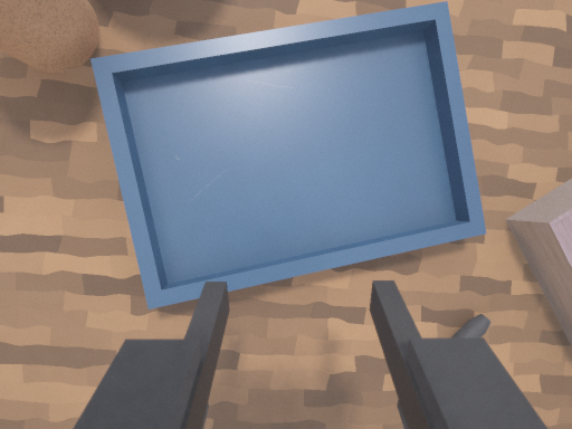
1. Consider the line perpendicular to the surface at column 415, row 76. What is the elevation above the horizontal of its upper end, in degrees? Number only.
90
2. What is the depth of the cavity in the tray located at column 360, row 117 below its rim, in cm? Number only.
1.2
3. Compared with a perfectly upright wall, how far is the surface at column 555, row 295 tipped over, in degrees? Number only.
0
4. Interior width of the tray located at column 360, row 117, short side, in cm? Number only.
10.7
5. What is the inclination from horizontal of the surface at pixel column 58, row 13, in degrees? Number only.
87
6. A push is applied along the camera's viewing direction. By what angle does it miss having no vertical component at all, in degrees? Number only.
84
